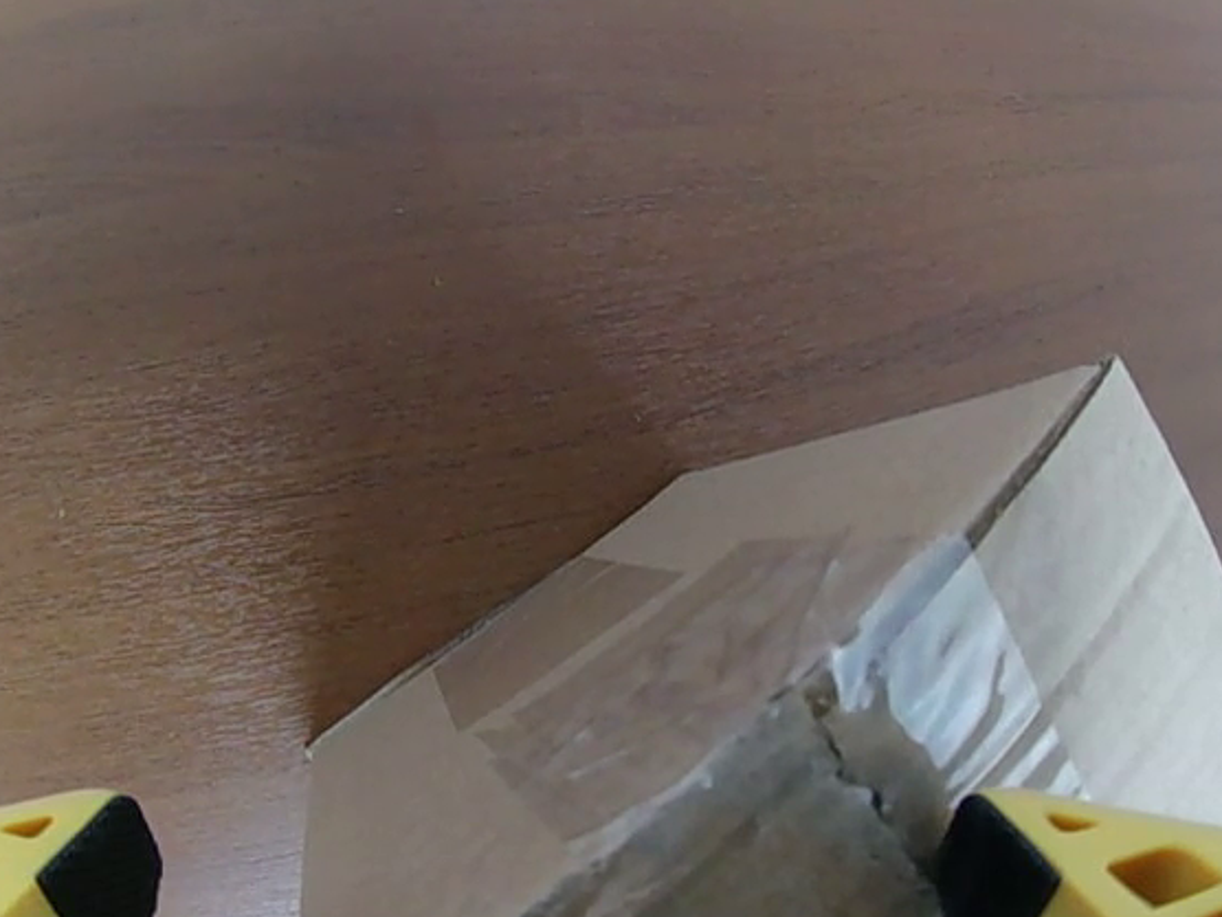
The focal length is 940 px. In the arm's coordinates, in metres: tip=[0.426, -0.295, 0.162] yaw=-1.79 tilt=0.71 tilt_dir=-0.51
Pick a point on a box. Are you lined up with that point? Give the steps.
Box: pixel (653, 803)
Spot straight below the gripper: (579, 841)
Error right in the picture ~ 0.005 m
Error up in the picture ~ 0.006 m
Picture right, in the arm's axes = (cos(yaw), sin(yaw)) = (cos(-1.79), sin(-1.79)) = (-0.217, -0.976)
Picture up, in the arm's axes = (-sin(yaw), cos(yaw)) = (0.976, -0.217)
Move = error right * picture right + error up * picture up = 0.005 * (-0.217, -0.976) + 0.006 * (0.976, -0.217) = (0.005, -0.006) m
Target = tip + move = (0.426, -0.295) + (0.005, -0.006) = (0.431, -0.301) m
Distance to move = sqrt(0.005**2 + (-0.006)**2) = 0.008 m
Lined up (within 0.02 m)? 0.008 < 0.02, so yes
